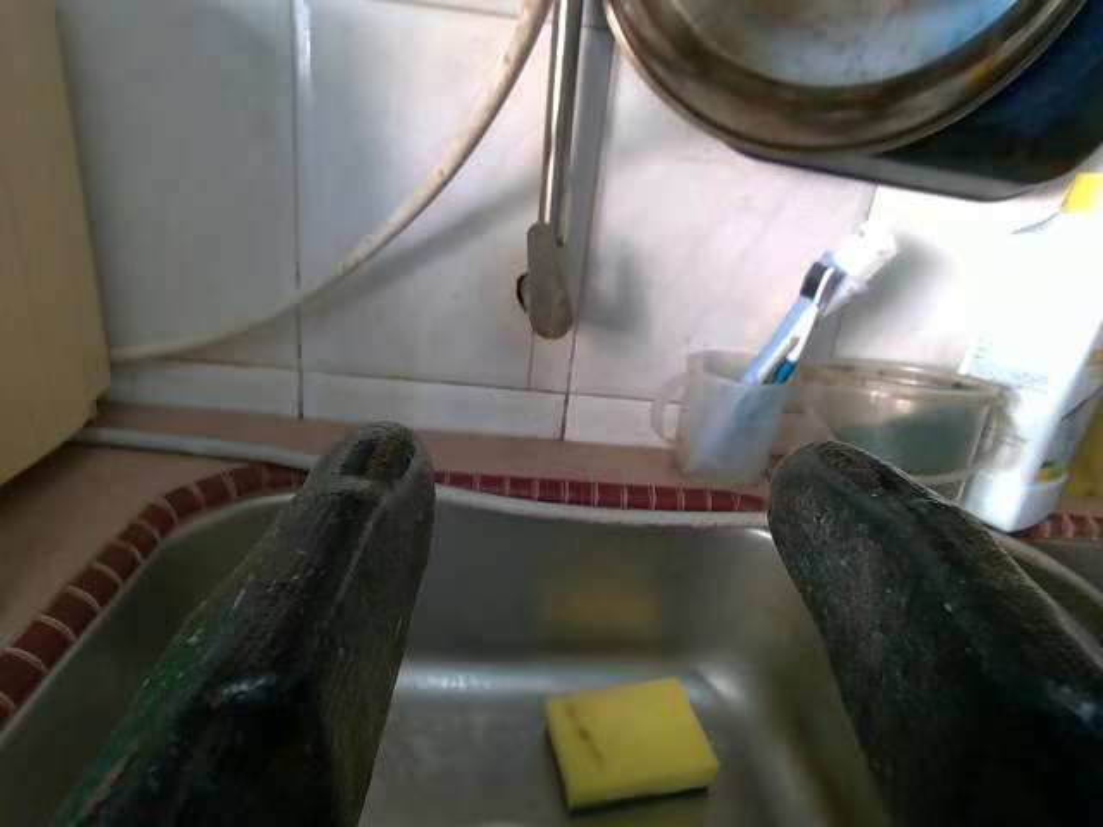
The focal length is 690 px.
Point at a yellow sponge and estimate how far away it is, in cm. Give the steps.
Pixel: (626, 741)
Opposite edges: (555, 755), (699, 730)
Size in the image = √((699 - 555)² + (755 - 730)²) = 146 px
Physical size ≈ 9.5 cm
Distance = focal length · physical size / size in the image = 690 · 9.5 / 146 = 44.9 cm
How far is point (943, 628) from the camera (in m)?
0.065
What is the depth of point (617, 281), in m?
0.481
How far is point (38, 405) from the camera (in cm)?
36.1
